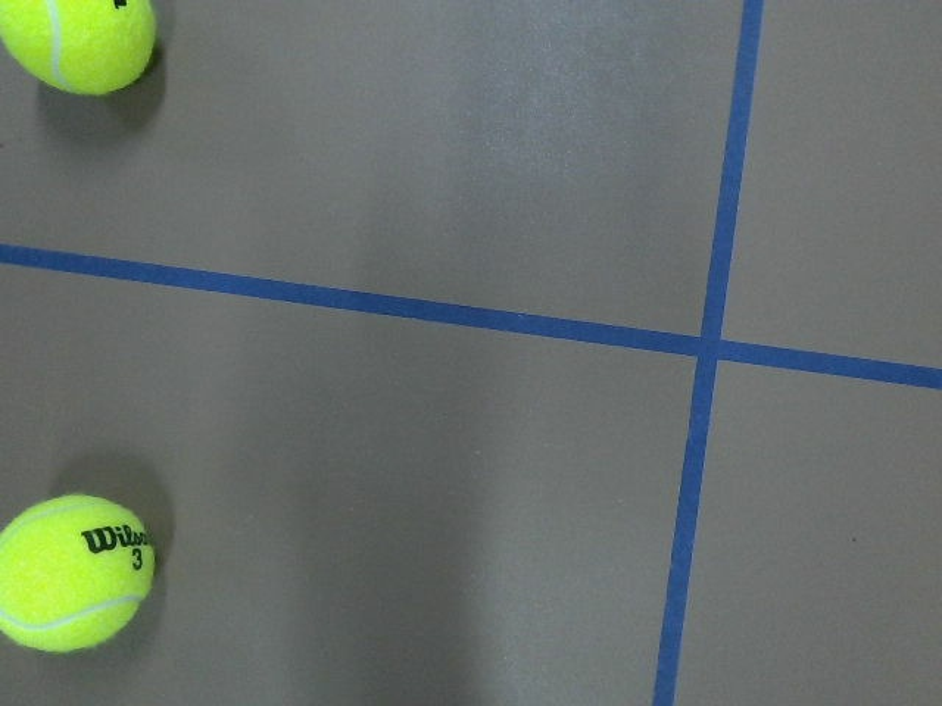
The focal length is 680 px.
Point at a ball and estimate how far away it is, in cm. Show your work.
Location: (77, 555)
Edges: (77, 494), (77, 649)
Size in pixels = 649 - 494 = 155 px
Physical size ≈ 6.7 cm
Depth = focal length × physical size / size in pixels = 680 × 6.7 / 155 = 29.4 cm
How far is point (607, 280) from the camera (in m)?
0.349
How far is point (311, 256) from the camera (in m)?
0.355
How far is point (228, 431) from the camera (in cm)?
35.2
